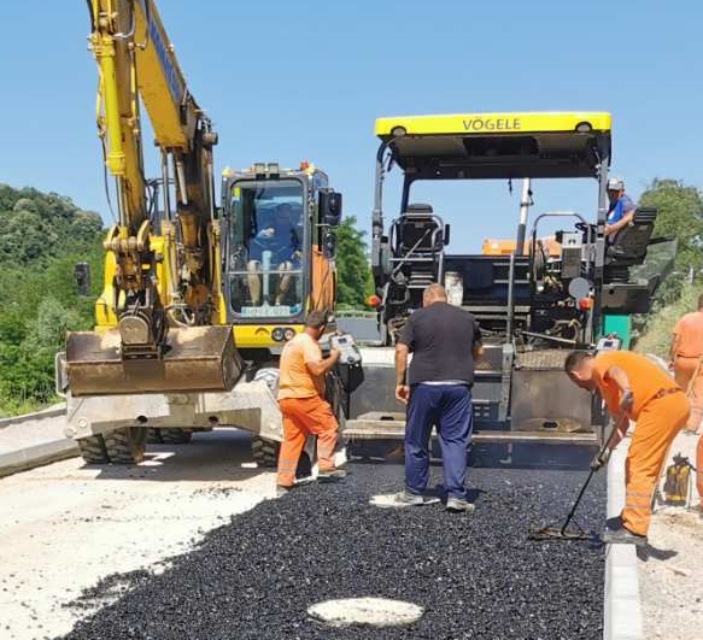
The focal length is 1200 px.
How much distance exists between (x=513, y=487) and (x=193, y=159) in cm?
459

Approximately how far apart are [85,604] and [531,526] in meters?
3.14

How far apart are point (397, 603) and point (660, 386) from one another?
222 centimetres

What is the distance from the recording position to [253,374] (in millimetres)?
11813

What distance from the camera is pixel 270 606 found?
6168 millimetres

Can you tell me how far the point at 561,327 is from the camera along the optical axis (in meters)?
11.3

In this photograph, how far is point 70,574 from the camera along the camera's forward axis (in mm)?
7188

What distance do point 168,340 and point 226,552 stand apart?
316 cm

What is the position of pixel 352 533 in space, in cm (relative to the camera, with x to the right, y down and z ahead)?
(0, 138, 779)

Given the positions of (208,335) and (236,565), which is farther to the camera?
(208,335)

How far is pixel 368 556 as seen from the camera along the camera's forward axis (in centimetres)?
721

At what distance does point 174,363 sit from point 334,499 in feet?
6.20

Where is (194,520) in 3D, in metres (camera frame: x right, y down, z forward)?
(-1.17, 1.50, 8.94)

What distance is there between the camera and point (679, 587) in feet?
22.7

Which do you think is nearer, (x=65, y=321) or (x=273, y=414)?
(x=273, y=414)

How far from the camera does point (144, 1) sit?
9941 mm

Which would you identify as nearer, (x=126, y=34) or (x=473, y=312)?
(x=126, y=34)

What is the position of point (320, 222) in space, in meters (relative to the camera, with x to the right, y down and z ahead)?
(-0.31, -0.95, 11.71)

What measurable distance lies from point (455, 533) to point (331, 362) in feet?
6.95

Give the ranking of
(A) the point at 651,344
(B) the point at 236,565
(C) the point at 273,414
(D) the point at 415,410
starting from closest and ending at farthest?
1. (B) the point at 236,565
2. (D) the point at 415,410
3. (C) the point at 273,414
4. (A) the point at 651,344

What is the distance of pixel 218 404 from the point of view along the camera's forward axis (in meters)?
10.3

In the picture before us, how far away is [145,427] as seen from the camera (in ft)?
35.9

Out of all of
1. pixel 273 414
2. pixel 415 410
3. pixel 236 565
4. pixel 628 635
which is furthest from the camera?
pixel 273 414
